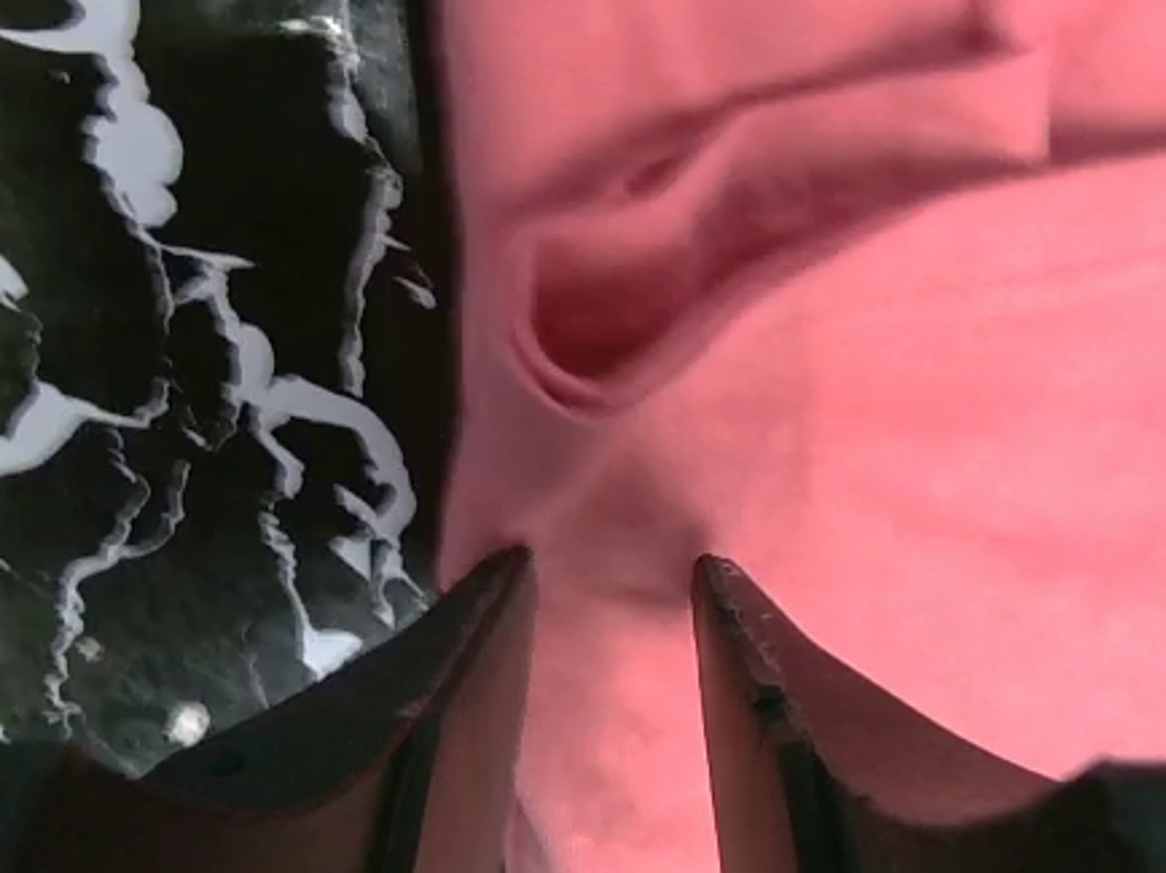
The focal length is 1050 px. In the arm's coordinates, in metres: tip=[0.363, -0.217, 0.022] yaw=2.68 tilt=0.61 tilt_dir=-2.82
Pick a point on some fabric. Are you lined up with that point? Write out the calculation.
Fabric: at (968, 175)
Where the gripper would land if lowered straight down: (598, 577)
Gap right in the picture ~ 0.057 m
Gap up in the picture ~ 0.053 m
Picture right, in the arm's axes = (cos(yaw), sin(yaw)) = (cos(2.68), sin(2.68)) = (-0.895, 0.445)
Picture up, in the arm's axes = (-sin(yaw), cos(yaw)) = (-0.445, -0.895)
Move = gap right * picture right + gap up * picture up = 0.057 * (-0.895, 0.445) + 0.053 * (-0.445, -0.895) = (-0.075, -0.022) m
New position = tip + move = (0.363, -0.217) + (-0.075, -0.022) = (0.288, -0.239) m
Distance to move = sqrt((-0.075)**2 + (-0.022)**2) = 0.078 m
Lined up (within 0.02 m)? 0.078 >= 0.02, so no
